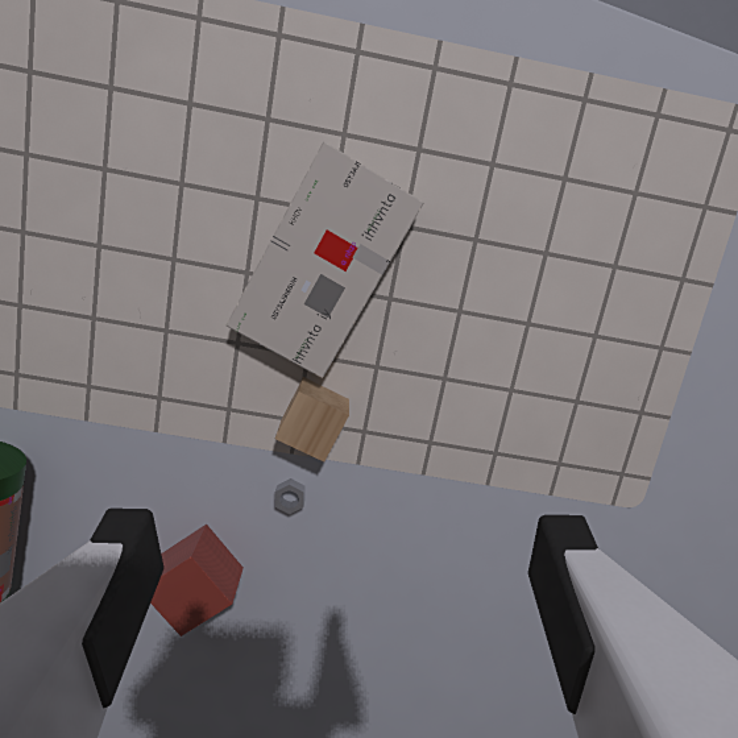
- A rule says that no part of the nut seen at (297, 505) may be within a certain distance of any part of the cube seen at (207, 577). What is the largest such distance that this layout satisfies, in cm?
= 5.0
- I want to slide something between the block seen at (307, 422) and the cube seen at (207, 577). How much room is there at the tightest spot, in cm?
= 9.3
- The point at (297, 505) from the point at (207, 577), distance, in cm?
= 7.2
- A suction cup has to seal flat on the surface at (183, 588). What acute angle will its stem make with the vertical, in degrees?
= 0
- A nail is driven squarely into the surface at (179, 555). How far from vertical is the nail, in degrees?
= 90
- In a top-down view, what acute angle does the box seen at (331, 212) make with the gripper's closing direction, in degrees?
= 61
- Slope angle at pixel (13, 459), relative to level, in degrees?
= 90
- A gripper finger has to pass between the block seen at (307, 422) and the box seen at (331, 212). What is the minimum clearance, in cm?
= 1.1
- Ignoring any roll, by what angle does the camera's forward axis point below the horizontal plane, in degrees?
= 75
